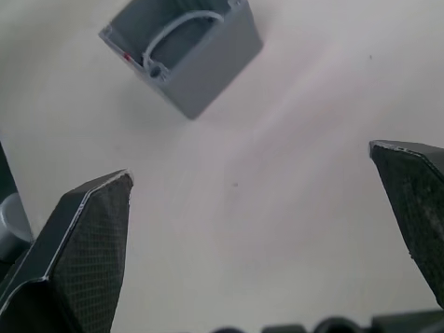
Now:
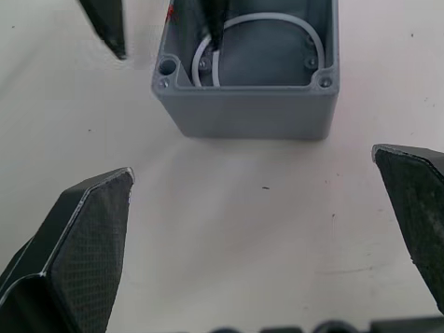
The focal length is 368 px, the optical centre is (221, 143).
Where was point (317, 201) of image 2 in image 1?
[264, 192]
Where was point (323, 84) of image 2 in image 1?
moved
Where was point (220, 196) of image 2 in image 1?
[191, 188]
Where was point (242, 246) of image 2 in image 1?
[203, 227]
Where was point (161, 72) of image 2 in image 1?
moved
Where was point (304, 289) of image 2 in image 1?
[245, 261]
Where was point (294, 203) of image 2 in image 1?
[246, 194]
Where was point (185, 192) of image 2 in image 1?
[165, 185]
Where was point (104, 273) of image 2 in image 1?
on the gripper
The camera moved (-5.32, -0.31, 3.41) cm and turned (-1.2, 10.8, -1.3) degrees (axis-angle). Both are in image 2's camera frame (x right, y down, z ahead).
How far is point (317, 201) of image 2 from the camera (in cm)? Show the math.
In image 1: (264, 192)
Lens distortion: small
Corrected for the turn = (264, 192) rotated by (1.2, -10.8, 1.3) degrees = (193, 184)
Shift in x = 193 - 317 = -124 px
Pixels from centre = 193 - 221 = -28 px
Depth = (focal length * move right - pixels from centre * move ahead) / shift = (368 * (-5.32) - (-28) * 3.41) / (-124) = (-1957.76 - (-95.48)) / (-124) = -1862.28 / (-124) = 15.0 cm
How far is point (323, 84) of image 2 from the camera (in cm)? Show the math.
In image 1: it moved, so can't triangulate
Depth by eye ~ 12.7 cm
